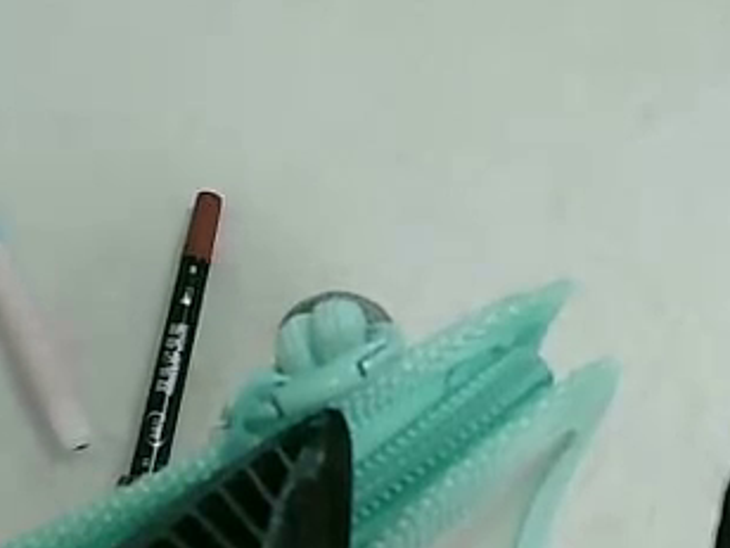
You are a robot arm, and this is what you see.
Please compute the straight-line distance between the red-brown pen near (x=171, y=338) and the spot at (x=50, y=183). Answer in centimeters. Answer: 6.4 cm
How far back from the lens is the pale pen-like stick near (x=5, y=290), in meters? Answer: 0.321 m
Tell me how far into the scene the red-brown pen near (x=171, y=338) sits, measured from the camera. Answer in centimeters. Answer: 30.8 cm
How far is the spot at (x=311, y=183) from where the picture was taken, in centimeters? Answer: 32.1 cm
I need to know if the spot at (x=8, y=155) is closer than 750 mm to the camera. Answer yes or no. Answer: yes
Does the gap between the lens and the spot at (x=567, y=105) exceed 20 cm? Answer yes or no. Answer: yes
